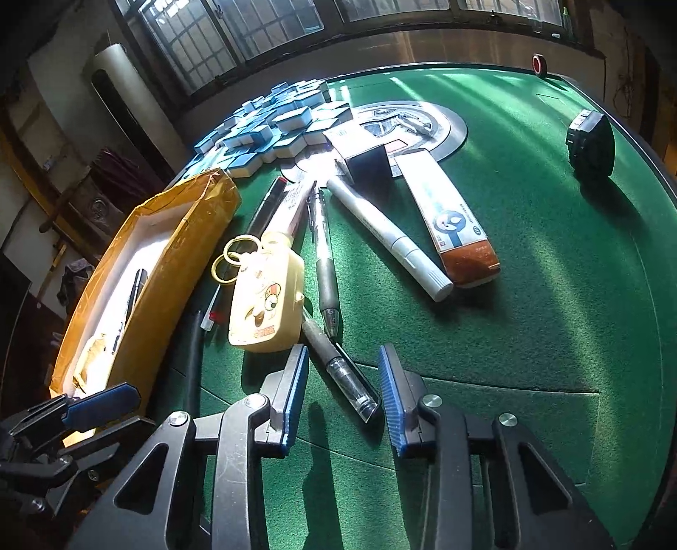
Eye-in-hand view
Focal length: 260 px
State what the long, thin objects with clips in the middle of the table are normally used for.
Writing.

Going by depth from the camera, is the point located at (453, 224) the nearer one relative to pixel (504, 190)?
Yes

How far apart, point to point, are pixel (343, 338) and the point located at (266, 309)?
approx 0.045 m

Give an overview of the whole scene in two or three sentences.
A sunlit green table holds several pens, small boxes, a pale yellow item with a cartoon face and a pile of blue and white tiles. A yellow-sided box with a pen inside sits on the left, and black gripper jaws with blue pads reach in from the bottom. Windows with bars are visible in the background.

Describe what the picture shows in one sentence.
Black gripper jaws with blue pads reach toward pens, small boxes and a pale yellow item with a cartoon face on a green table.

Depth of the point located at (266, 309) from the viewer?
Roughly 0.137 m from the viewpoint.

